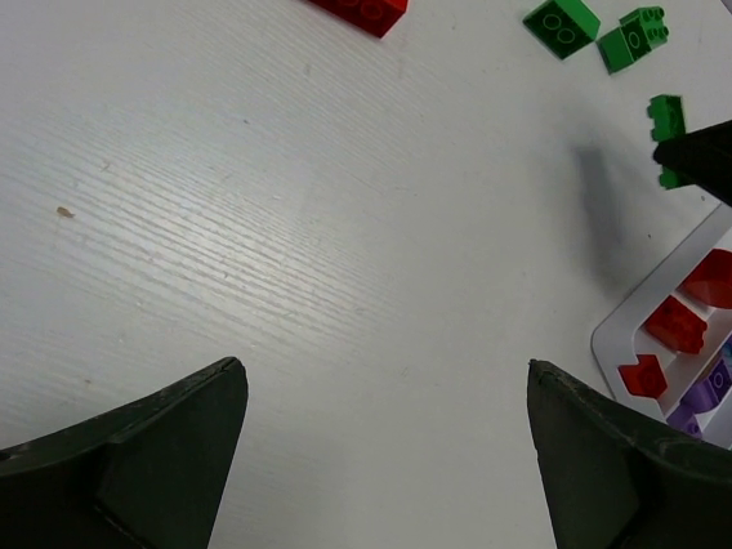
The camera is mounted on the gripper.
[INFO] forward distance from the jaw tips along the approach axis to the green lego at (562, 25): 33 centimeters
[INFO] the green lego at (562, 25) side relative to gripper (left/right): Right
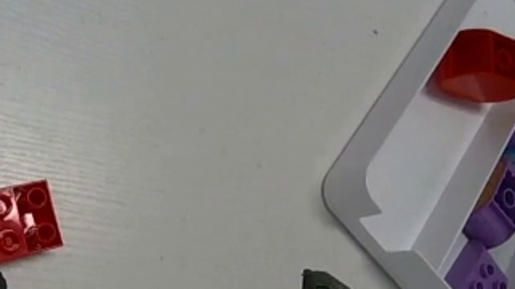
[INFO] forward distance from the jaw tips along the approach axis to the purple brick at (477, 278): 14 centimeters
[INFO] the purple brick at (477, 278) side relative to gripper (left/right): Right
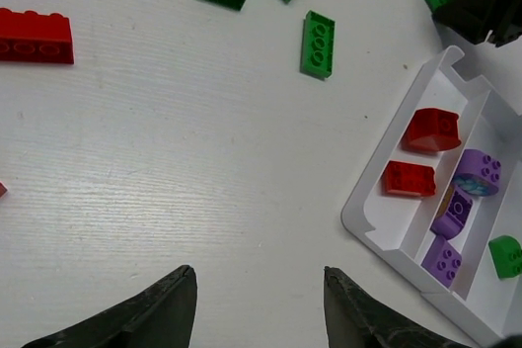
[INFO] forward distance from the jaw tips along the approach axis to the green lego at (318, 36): 33 centimeters
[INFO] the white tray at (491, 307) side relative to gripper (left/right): Right
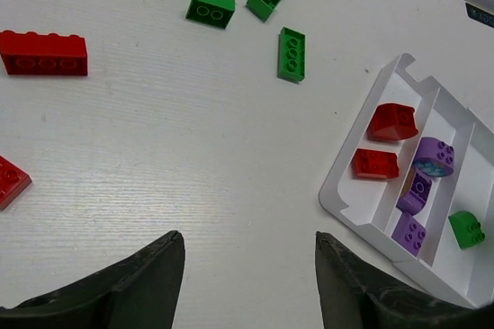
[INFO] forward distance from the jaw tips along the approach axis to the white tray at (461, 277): 14 centimeters
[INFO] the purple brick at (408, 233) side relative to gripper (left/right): Right
